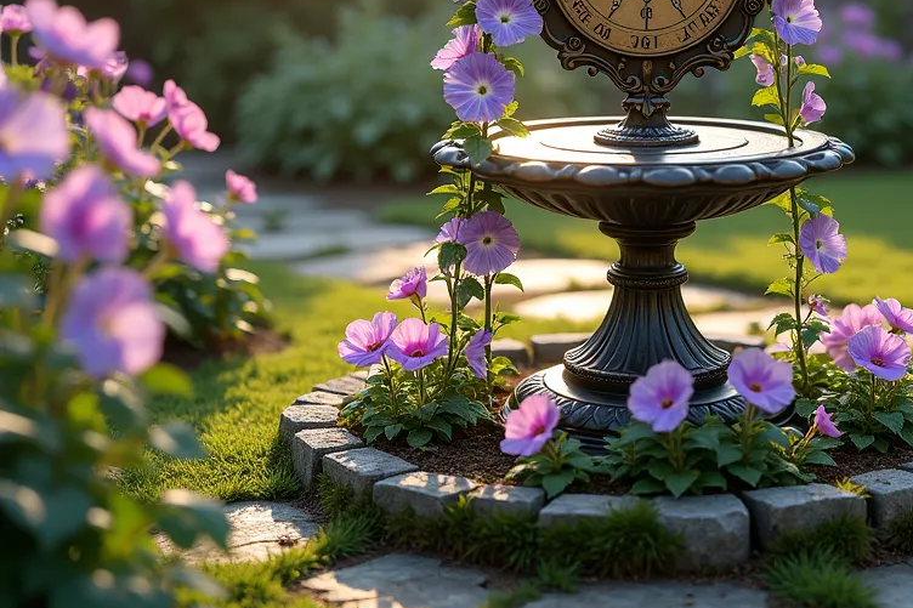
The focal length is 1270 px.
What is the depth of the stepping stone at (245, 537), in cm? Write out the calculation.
Endpoints: (156, 536), (319, 528)
Actual span ≈ 34.2 cm
Span in the image = √((319 - 156)² + (536 - 528)²) = 163 px
Distance = focal length · actual span / span in the image = 1270 · 34.2 / 163 = 266.5 cm
